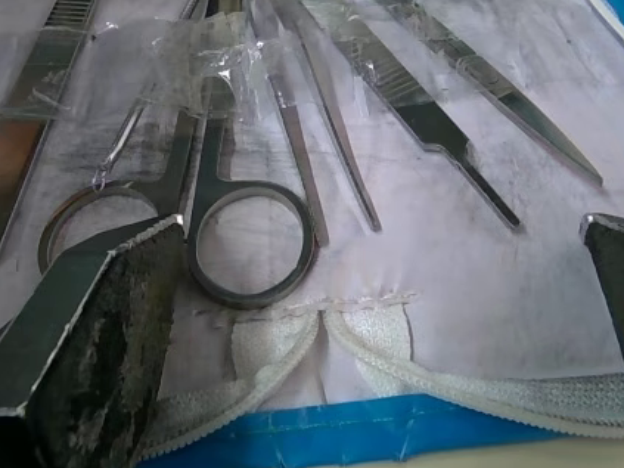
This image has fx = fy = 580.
| the flat handle at column 28, row 96 depth estimate | 13.1 cm. |
| the spot at column 224, row 321 depth estimate | 10.1 cm. |
| the spot at column 59, row 298 depth estimate | 6.6 cm. |
